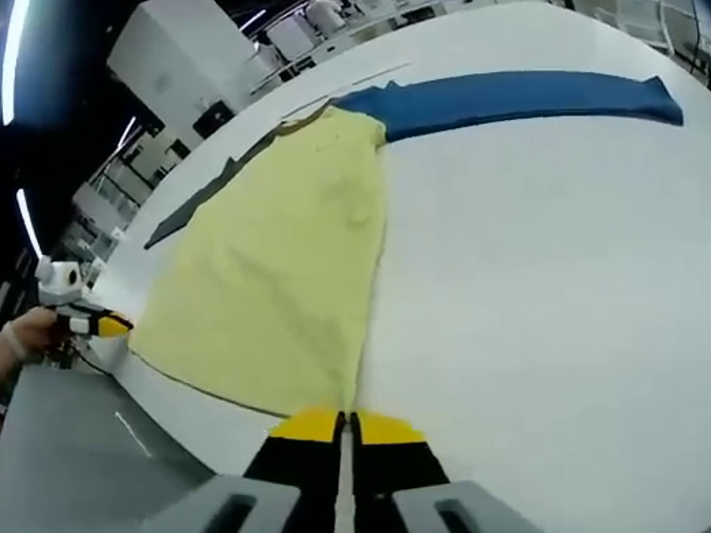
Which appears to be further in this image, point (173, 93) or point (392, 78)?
point (173, 93)

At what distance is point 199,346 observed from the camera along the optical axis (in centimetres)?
20.4

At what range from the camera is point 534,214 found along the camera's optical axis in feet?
0.422

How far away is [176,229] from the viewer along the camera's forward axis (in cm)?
47.1

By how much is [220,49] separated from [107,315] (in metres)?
3.113

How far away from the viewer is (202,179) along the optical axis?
0.612m

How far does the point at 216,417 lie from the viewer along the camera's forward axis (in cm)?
15.1

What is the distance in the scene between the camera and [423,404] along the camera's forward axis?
0.105 meters

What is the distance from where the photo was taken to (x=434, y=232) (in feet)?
0.513

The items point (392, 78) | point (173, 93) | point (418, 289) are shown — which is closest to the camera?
point (418, 289)

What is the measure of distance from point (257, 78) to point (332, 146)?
263.9 centimetres

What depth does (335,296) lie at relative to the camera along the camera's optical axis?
6.38 inches

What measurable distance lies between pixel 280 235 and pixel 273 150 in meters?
0.230

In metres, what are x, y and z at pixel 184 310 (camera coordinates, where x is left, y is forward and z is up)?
(0.174, 0.255, -0.044)

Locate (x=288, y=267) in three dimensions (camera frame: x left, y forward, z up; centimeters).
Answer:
(4.7, 19.8, -0.1)

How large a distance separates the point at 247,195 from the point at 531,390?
0.350 meters

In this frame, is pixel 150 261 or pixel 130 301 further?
pixel 150 261

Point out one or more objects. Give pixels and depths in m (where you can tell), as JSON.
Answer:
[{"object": "pale yellow garment", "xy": [277, 255], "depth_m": 0.214}, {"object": "white table", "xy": [543, 282], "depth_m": 0.107}, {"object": "grey floor mat", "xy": [66, 460]}, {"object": "long dark blue band", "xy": [516, 98]}]
